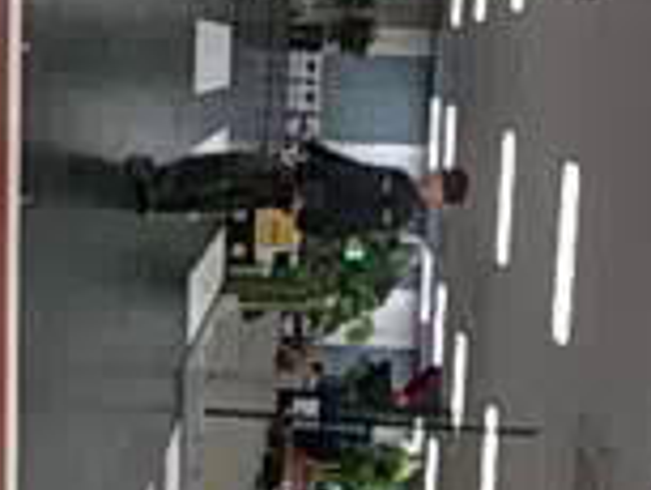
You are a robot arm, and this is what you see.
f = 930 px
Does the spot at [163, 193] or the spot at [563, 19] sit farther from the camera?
It would be the spot at [563, 19].
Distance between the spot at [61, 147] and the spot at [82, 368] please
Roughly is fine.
Best guess: 4 feet.
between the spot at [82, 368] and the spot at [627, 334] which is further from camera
I'd go with the spot at [627, 334].
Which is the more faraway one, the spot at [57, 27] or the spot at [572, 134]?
the spot at [572, 134]
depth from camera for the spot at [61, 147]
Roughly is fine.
Close to 12 feet.
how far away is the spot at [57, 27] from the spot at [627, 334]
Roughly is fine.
Around 12 feet, point to point.
